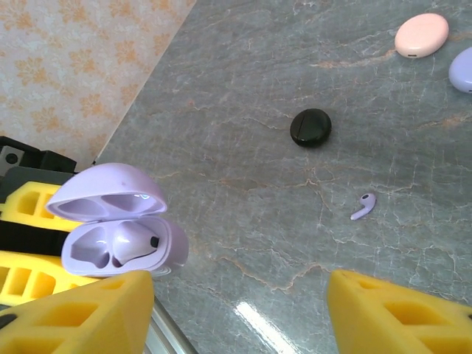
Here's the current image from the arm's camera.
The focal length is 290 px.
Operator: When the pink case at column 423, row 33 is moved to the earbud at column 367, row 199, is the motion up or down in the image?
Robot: Down.
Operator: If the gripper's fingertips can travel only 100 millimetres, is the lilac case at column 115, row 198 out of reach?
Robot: Nope.
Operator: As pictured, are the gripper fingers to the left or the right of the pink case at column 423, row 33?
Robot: Left.
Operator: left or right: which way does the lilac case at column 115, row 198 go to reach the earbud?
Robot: Right.
